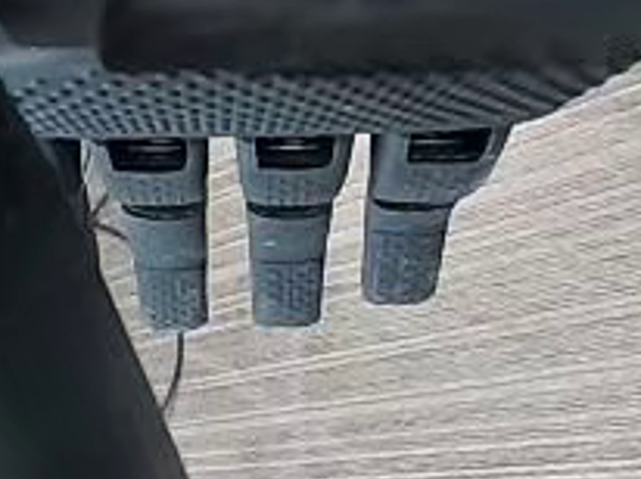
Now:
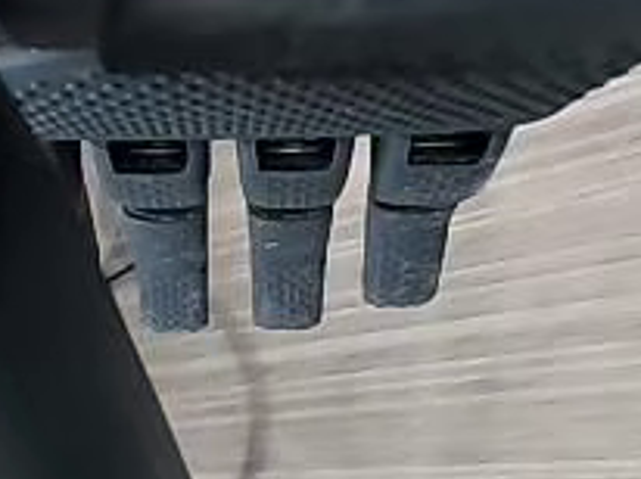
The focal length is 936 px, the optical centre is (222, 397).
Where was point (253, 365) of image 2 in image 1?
hidden
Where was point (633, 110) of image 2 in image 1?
hidden
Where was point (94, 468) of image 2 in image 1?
on the gripper
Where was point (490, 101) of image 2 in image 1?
on the gripper
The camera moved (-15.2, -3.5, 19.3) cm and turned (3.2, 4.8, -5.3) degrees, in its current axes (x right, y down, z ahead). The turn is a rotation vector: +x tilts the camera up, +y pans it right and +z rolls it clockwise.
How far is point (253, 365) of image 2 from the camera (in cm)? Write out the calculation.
Same point in image 1: hidden, so can't triangulate
Estimated depth ~ 80.3 cm
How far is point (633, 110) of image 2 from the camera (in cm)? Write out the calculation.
Same point in image 1: hidden, so can't triangulate
Estimated depth ~ 61.9 cm
